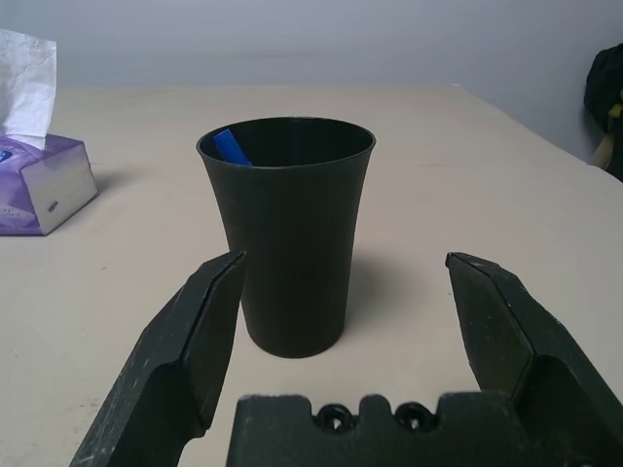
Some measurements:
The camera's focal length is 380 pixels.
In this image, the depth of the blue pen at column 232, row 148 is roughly 19 cm.
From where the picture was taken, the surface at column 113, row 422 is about 6 cm away.
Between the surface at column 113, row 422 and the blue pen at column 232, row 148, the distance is 15 cm.
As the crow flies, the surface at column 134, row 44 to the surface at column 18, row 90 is 98 cm.
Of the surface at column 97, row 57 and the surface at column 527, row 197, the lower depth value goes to the surface at column 527, row 197.
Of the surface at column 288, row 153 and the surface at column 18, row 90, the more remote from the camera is the surface at column 18, row 90.
